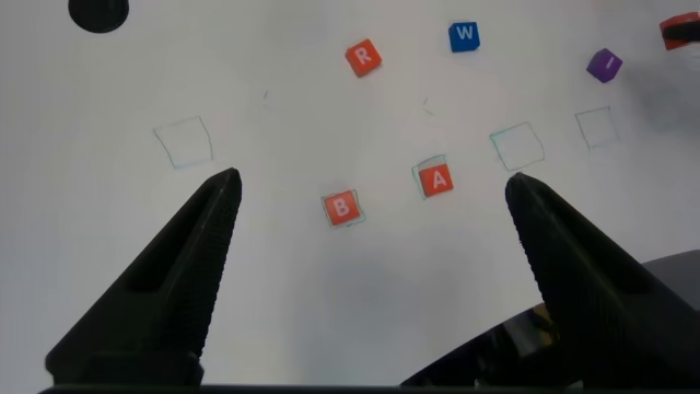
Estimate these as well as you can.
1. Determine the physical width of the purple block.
3.5 cm
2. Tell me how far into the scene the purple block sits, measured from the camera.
43.8 cm
